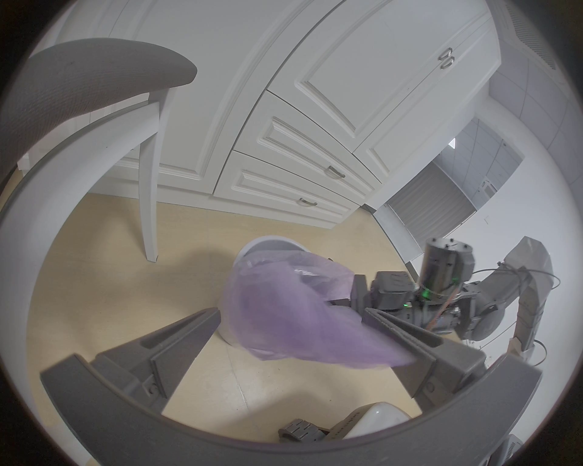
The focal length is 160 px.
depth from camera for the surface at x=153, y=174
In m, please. ~0.183 meters.
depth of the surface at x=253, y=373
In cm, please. ~31.3 centimeters.
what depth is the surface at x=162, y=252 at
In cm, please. ~36.7 centimeters.
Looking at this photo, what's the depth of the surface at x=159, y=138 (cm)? ~15.2 centimeters.
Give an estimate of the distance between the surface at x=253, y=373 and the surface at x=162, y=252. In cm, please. ~40.9 centimeters.
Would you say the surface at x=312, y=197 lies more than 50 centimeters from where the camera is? Yep.
